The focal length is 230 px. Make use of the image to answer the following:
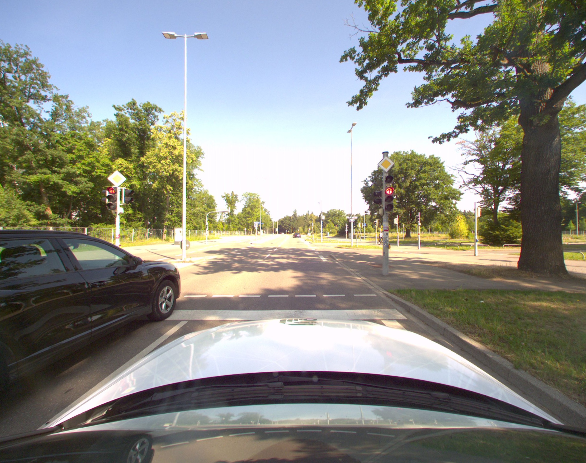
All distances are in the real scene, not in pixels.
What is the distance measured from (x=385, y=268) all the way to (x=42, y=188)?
31794 mm

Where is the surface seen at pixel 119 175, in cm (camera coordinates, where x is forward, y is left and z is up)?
(833, 624, 198)

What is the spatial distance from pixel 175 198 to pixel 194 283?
4481cm

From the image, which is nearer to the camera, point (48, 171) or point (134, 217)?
point (48, 171)

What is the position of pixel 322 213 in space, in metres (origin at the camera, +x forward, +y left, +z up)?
(33.18, -4.19, 2.54)

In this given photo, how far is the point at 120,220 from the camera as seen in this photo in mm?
32650

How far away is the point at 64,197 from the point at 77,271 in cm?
3309

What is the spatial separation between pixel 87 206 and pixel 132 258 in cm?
3742

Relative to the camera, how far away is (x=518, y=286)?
19.8 feet

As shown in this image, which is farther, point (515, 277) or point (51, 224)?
point (51, 224)

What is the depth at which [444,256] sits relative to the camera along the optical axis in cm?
1462

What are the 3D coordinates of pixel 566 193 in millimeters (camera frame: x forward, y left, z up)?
(20932, -25193, 3430)

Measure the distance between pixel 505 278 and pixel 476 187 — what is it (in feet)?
75.3

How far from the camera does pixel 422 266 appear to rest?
374 inches

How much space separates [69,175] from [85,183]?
4.60ft

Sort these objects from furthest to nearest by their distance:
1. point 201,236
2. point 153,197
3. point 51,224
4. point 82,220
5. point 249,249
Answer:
point 201,236 → point 153,197 → point 82,220 → point 51,224 → point 249,249

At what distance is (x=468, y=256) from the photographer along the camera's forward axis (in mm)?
14098

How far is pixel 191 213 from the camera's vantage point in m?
52.8

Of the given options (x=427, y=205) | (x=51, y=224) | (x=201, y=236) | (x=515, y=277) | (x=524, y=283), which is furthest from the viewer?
(x=201, y=236)

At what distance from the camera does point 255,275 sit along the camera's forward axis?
8.25 m

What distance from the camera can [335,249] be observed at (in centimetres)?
2043

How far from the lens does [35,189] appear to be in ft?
70.4

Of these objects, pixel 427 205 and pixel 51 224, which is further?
pixel 427 205
